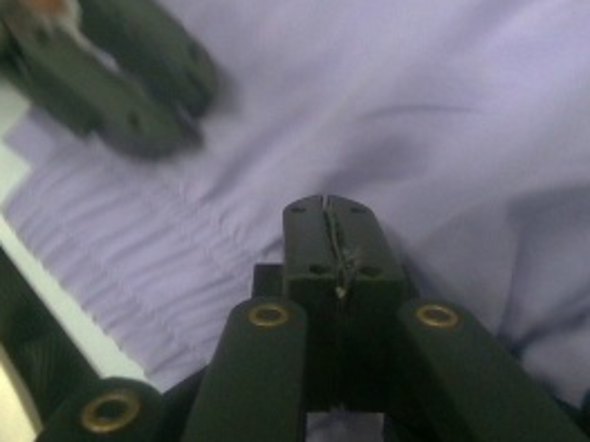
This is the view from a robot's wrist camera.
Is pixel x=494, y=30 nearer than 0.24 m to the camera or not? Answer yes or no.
Yes.
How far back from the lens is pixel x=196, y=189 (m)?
Roughly 0.149 m.
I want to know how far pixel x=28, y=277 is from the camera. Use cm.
Roughly 16.8 cm.
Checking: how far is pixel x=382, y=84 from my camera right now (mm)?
Roughly 140 mm.
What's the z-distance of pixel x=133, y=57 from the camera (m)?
Roughly 0.131 m.
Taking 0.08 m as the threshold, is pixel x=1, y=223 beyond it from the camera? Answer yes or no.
Yes.
